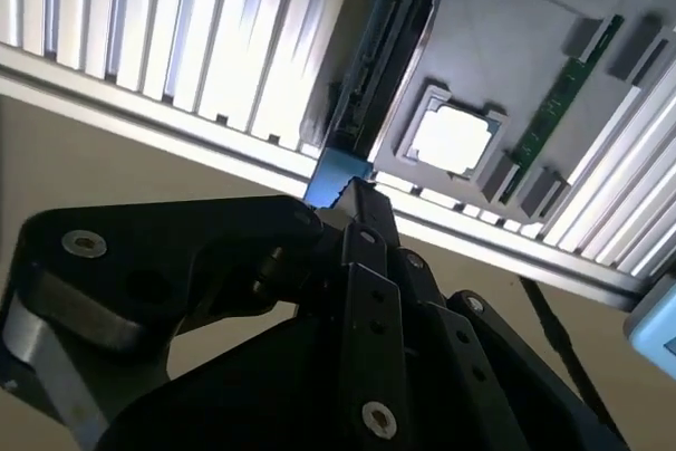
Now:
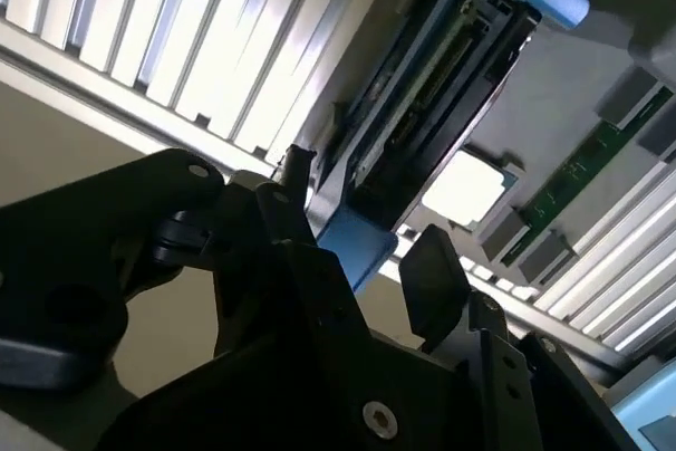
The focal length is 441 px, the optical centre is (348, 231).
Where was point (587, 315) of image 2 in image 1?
[597, 244]
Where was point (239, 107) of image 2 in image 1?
[250, 102]
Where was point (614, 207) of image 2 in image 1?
[600, 136]
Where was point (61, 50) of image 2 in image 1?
[102, 80]
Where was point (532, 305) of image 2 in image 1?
[542, 241]
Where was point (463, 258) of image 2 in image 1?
[468, 206]
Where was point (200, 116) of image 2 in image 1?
[219, 116]
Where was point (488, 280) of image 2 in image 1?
[495, 224]
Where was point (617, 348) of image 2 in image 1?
[633, 273]
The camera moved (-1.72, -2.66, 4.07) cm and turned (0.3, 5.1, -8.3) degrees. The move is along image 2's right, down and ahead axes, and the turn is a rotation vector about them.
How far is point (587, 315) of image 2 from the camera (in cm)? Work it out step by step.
Same point in image 1: (597, 244)
Lens distortion: small
With the camera's turn undone = (597, 244) rotated by (-0.3, -5.1, 8.3) degrees = (543, 277)
Disparity in x = 543 - 587 = -44 px
Pixels from centre = 543 - 348 = 195 px
Depth = (focal length * move right - pixels from centre * move ahead) / disparity = (441 * (-1.72) - 195 * 4.07) / (-44) = (-758.52 - 793.65) / (-44) = -1552.17 / (-44) = 35.3 cm
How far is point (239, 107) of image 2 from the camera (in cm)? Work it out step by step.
Same point in image 1: (250, 102)
Lens distortion: small
With the camera's turn undone = (250, 102) rotated by (-0.3, -5.1, 8.3) degrees = (228, 86)
Disparity in y = 86 - 107 = -21 px
Pixels from centre = 86 - 231 = -145 px
Depth = (focal length * move down - pixels from centre * move ahead) / disparity = (441 * (-2.66) - (-145) * 4.07) / (-21) = (-1173.06 - (-590.15)) / (-21) = -582.91 / (-21) = 27.8 cm
